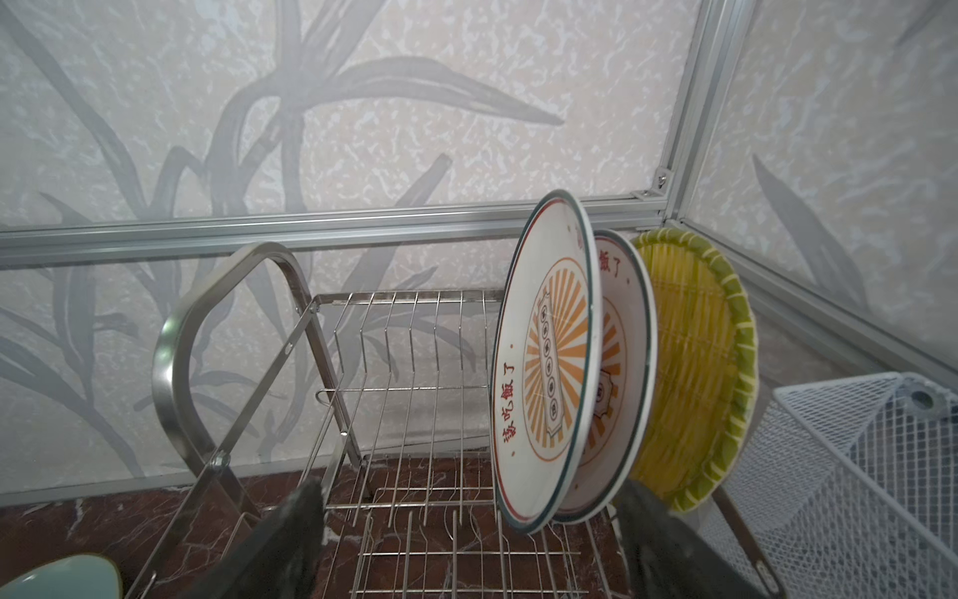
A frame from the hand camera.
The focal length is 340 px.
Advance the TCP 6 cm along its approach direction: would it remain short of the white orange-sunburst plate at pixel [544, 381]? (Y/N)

Y

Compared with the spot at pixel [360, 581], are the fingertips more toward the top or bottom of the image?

top

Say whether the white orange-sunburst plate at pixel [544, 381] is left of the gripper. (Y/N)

N

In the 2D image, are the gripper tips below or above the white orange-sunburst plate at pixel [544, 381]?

below

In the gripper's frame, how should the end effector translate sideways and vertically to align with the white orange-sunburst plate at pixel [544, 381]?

5.5 cm right / 6.1 cm down

